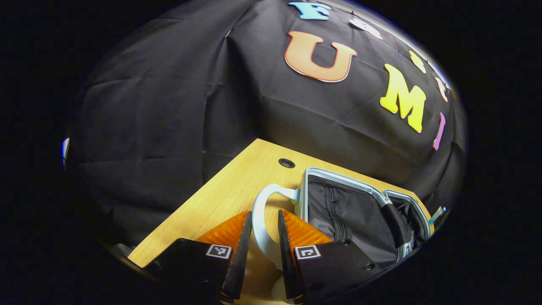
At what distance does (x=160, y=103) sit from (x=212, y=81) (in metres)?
0.21

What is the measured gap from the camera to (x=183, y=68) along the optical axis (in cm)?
30.4

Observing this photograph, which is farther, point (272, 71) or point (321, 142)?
point (321, 142)

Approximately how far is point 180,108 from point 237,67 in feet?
0.88

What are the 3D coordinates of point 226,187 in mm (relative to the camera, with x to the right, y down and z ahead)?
(-81, 68, 239)

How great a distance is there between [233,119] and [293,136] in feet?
0.78

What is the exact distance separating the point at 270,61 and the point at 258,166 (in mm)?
419

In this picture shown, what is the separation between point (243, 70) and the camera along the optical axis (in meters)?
0.40

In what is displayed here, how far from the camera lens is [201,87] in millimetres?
391

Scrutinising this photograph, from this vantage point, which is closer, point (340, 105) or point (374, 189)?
point (374, 189)

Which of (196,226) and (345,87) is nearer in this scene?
(196,226)

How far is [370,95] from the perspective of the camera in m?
0.36

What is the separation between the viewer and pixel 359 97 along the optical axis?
379 millimetres

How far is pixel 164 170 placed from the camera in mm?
428

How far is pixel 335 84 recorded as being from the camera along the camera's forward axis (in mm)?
381

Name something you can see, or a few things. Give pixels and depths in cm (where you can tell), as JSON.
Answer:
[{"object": "wooden table", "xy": [228, 195], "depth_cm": 22.2}, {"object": "suitcase", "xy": [338, 207]}]

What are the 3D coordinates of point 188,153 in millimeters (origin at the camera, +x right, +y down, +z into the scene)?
(-325, -7, 477)

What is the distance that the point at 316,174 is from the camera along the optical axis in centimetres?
25.7
